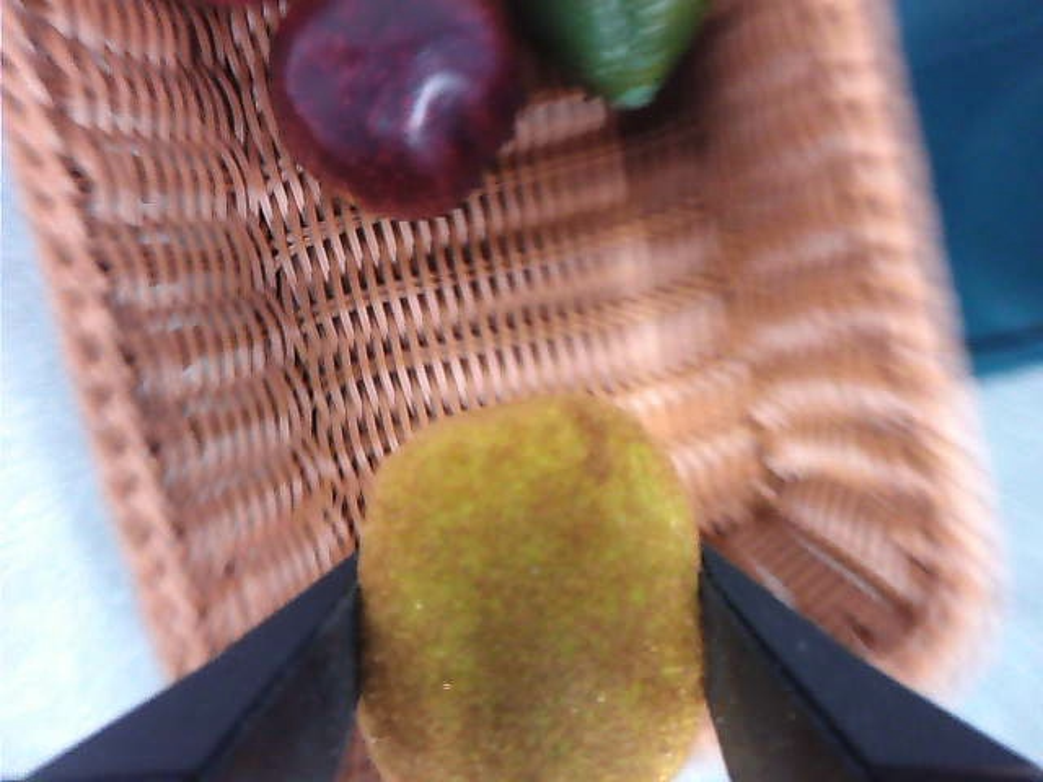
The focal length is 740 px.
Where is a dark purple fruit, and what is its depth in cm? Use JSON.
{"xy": [400, 98], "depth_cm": 16.8}
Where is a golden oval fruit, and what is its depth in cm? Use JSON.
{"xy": [530, 588], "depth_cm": 9.9}
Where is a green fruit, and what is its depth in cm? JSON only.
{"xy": [620, 39], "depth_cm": 18.0}
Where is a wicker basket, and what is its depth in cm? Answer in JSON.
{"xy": [491, 326], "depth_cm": 22.9}
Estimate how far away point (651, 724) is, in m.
0.100
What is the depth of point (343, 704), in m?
0.103
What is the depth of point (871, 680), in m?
0.081
